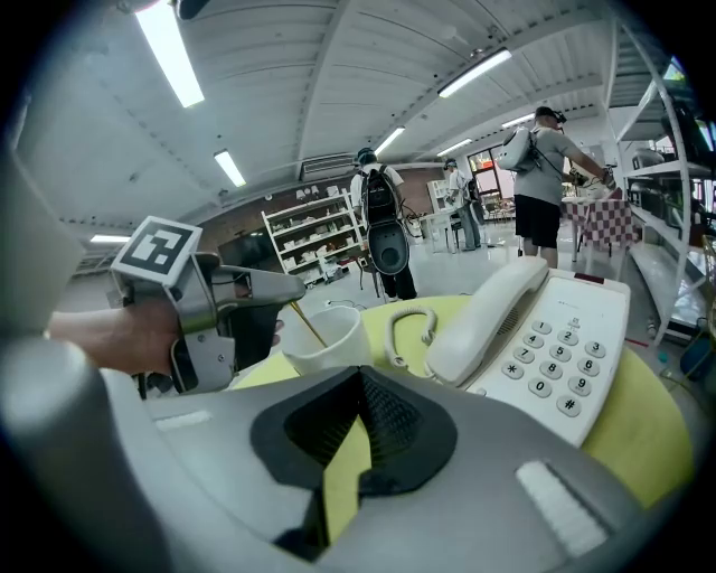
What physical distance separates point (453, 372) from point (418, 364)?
0.217ft

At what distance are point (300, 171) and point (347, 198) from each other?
49.53 inches

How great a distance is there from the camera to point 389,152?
3729 mm

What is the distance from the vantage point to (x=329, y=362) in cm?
14.3

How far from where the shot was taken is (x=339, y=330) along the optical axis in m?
0.22

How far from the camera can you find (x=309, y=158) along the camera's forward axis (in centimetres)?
297.0

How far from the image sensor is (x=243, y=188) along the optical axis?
3057 mm

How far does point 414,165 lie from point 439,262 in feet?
10.48

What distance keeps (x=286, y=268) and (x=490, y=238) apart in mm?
4199

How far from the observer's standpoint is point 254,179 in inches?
115.77

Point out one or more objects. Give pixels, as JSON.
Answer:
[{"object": "spoon", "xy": [302, 316]}]

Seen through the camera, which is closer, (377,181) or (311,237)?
(377,181)

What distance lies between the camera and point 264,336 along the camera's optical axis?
6.25 inches

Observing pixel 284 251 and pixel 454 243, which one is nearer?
pixel 454 243

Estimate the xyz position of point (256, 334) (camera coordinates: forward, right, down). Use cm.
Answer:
(15.3, -10.6, 5.1)

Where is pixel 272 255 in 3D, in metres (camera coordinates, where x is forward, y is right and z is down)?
(3.481, -1.962, -0.631)

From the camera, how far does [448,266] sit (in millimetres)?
2282

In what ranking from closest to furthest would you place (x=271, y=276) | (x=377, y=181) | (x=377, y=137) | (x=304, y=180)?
(x=271, y=276), (x=377, y=181), (x=377, y=137), (x=304, y=180)
